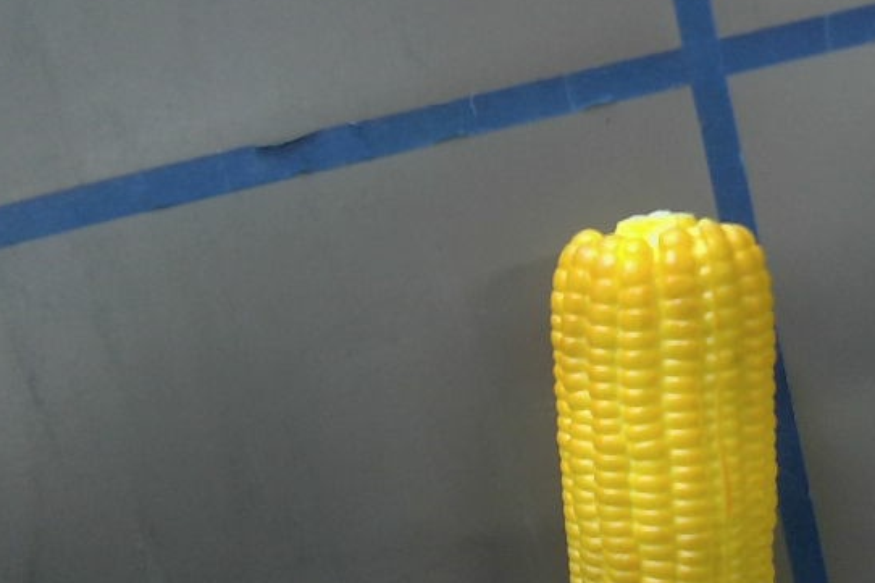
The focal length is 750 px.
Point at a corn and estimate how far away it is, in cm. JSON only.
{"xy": [659, 301], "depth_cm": 15.7}
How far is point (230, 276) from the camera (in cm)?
19.1
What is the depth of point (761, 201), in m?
0.20
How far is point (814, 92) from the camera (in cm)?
19.9
